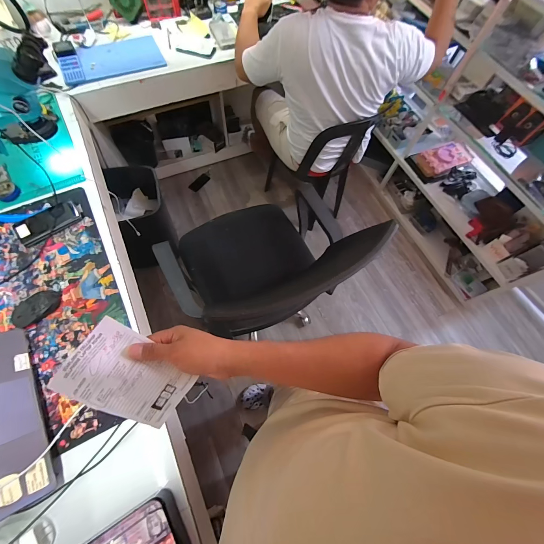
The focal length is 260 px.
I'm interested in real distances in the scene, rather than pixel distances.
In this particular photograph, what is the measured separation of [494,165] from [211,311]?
4.775 ft

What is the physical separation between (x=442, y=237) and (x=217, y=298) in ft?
4.794

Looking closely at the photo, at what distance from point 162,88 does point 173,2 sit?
398 mm

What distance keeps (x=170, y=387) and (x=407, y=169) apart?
163.4cm

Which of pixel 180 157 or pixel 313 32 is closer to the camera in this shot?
pixel 313 32

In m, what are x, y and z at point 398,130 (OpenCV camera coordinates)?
(0.719, -0.802, 1.501)

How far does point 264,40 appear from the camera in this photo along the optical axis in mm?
888

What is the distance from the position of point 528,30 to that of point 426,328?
1.345 m

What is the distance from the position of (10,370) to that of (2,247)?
35.3 cm

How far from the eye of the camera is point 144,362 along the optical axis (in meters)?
0.351

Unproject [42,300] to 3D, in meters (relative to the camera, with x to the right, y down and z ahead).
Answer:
(-0.561, 0.071, 0.641)

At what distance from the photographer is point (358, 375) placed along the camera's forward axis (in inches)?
13.77

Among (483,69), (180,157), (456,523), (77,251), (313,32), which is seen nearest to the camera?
(456,523)

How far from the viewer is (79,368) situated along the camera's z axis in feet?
1.066

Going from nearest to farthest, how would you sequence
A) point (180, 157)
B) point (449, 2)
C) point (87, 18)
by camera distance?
point (449, 2) < point (87, 18) < point (180, 157)

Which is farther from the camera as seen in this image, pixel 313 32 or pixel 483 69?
pixel 483 69

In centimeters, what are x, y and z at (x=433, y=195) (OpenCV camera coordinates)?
(89.3, -41.9, 146.0)

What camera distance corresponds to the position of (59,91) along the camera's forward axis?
0.947 m

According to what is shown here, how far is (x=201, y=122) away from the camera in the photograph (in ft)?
5.494

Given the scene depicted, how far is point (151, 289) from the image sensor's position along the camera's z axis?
1.398 metres

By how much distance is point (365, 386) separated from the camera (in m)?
0.344

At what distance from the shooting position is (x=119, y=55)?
1.031 meters

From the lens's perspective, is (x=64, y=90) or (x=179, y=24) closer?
(x=64, y=90)
